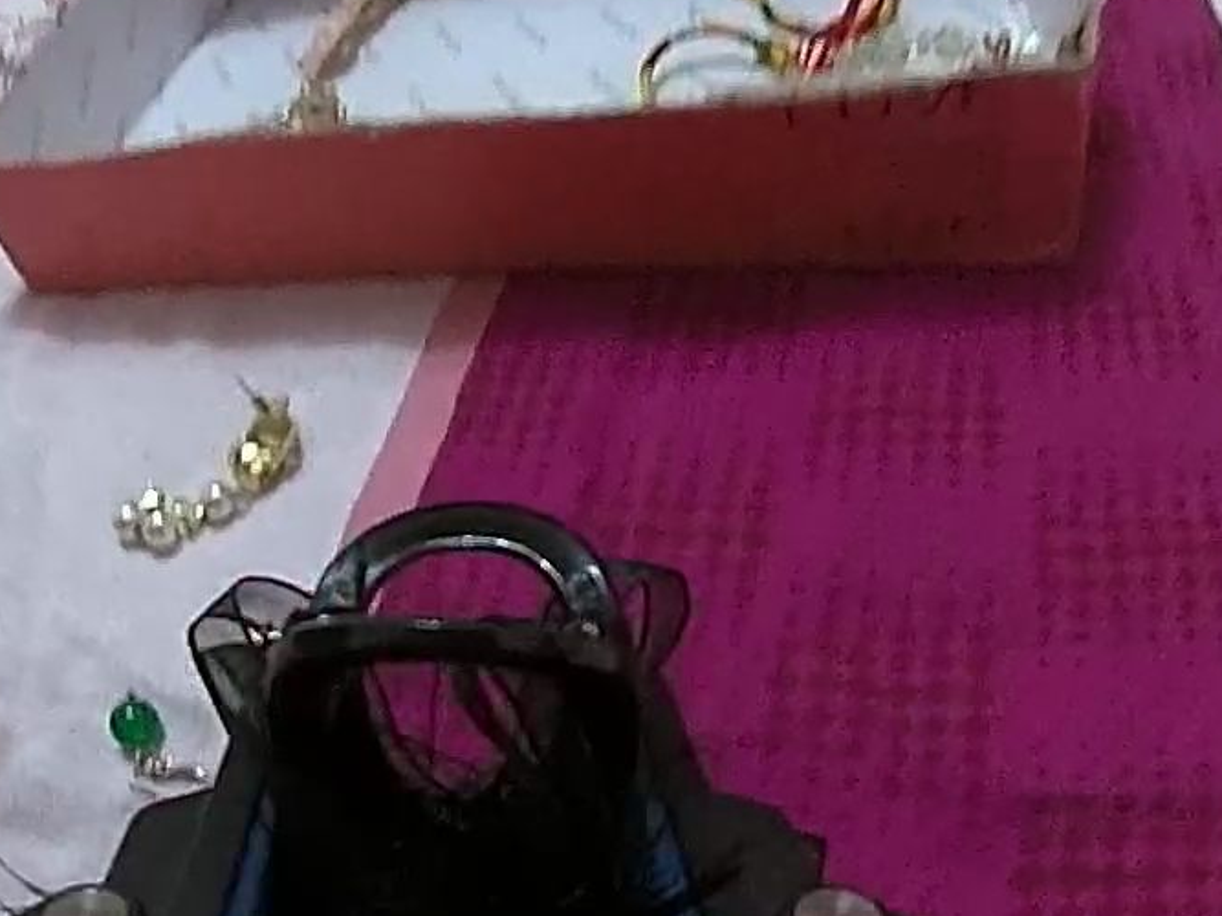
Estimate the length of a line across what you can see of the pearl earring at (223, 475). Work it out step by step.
Physical span ≈ 4.4 cm
Edges: (139, 552), (292, 413)
Apparent span = sqrt((292 - 139)^2 + (552 - 413)^2) = 207 px
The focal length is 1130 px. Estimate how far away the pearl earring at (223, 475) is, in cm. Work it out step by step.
Distance from the camera = focal length * physical span / apparent span = 1130 * 4.4 / 207 = 24.0 cm
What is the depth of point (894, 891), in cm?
14.1
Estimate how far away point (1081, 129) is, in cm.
18.7
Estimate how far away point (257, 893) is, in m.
0.08
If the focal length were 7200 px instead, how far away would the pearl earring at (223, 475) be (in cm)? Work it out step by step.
Distance from the camera = focal length * physical span / apparent span = 7200 * 4.4 / 207 = 153.0 cm
